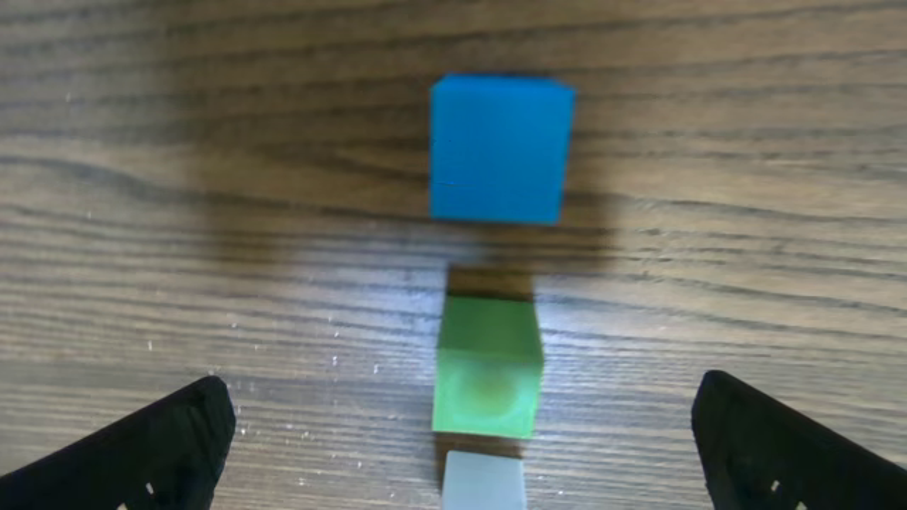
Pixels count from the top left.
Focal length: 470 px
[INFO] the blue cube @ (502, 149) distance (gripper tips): 54 mm
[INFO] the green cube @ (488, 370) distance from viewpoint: 111 mm
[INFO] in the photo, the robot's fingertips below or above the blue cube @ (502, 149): below
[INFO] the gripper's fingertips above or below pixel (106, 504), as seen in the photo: above
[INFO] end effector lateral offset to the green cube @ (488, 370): right by 8 mm
